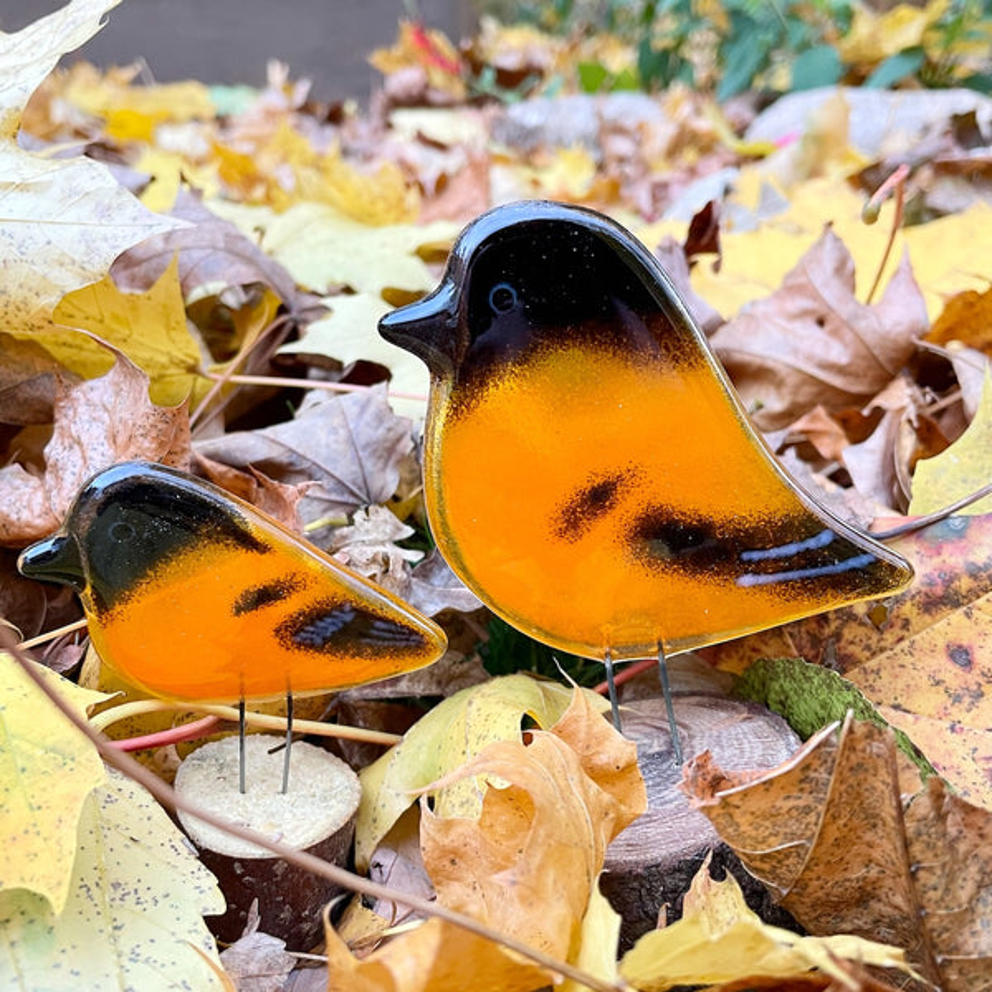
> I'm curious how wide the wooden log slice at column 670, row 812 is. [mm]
Probably around 37 millimeters.
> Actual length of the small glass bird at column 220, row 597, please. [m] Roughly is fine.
Maybe 0.07 meters.
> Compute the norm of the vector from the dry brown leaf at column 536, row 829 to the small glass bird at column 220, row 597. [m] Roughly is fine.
It comes to 0.08 meters.
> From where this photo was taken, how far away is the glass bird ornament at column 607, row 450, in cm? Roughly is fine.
About 29 centimeters from the camera.
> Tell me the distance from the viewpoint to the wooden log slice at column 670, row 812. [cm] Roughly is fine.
That's 29 centimeters.
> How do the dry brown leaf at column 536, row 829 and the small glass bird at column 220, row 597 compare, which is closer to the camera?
The closer one is the dry brown leaf.
